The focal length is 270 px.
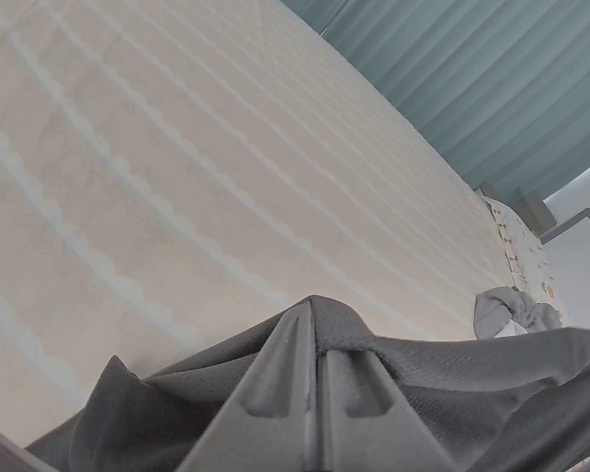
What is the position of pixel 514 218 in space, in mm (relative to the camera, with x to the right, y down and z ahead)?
(1021, -33, 1044)

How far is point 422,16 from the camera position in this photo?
963mm

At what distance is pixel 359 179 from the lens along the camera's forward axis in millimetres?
485

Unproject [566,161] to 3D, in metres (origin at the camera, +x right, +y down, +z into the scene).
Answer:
(1.624, -0.350, 1.125)

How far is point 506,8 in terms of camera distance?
771 millimetres

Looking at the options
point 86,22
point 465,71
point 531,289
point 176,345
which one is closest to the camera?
point 176,345

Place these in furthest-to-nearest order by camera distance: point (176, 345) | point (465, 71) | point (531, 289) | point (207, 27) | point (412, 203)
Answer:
1. point (465, 71)
2. point (531, 289)
3. point (412, 203)
4. point (207, 27)
5. point (176, 345)

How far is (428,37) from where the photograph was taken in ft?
3.354

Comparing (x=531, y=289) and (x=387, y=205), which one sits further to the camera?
(x=531, y=289)

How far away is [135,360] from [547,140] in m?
1.893

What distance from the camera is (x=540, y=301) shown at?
2.374 ft

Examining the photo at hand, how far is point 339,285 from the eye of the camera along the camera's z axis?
326 mm

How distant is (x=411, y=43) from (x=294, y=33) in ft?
2.455

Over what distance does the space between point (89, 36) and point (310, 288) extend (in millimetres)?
423

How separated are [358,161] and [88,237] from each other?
0.469m

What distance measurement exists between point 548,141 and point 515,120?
0.268 metres

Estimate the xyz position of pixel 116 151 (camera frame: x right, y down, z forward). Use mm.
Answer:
(-172, -72, 225)

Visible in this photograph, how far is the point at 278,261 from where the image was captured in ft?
0.949

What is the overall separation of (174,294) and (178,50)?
0.365 metres

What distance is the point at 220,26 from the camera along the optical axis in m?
0.459

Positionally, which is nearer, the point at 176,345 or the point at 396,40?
the point at 176,345

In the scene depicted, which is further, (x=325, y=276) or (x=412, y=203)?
(x=412, y=203)

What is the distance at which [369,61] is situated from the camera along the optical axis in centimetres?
120.8
